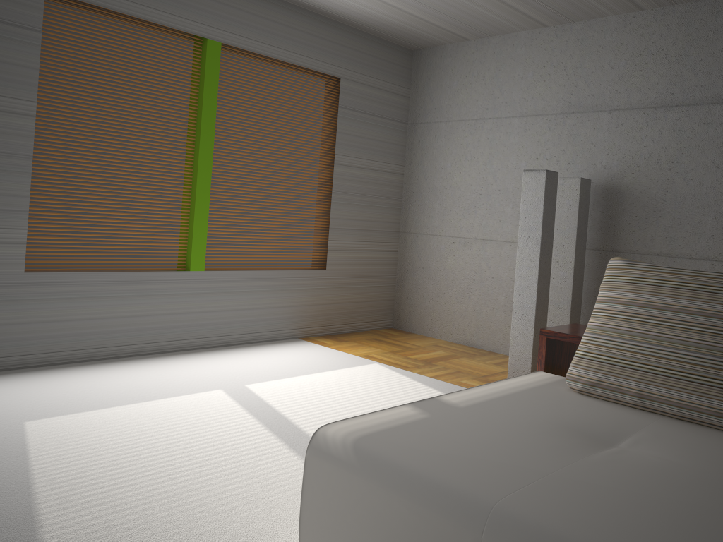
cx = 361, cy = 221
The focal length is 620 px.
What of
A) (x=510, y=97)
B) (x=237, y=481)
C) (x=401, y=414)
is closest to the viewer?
(x=401, y=414)

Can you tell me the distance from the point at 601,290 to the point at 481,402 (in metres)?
0.89

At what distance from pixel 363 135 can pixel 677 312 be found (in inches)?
172

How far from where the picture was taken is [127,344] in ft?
15.8

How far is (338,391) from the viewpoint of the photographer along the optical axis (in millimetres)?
4331

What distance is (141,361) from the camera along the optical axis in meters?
4.73

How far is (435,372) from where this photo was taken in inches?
201

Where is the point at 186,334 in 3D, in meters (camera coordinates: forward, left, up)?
(5.18, 1.45, -0.94)

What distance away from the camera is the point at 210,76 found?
5.20 m

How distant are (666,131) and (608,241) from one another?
3.34ft

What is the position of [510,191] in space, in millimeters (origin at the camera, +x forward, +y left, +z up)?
(6072, -1453, 287)

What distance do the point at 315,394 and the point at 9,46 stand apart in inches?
121

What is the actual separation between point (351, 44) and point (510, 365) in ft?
11.5

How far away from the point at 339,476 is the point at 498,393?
97 cm

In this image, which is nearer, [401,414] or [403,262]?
[401,414]

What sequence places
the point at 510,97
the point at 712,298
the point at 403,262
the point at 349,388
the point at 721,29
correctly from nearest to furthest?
the point at 712,298 → the point at 349,388 → the point at 721,29 → the point at 510,97 → the point at 403,262

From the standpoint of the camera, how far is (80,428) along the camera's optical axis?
327cm

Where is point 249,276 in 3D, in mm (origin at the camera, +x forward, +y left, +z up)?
(5600, 1004, -496)

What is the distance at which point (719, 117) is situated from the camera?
4.83m

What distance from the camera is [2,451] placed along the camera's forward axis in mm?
2907

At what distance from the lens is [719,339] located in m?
2.43

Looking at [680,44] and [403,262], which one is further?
[403,262]
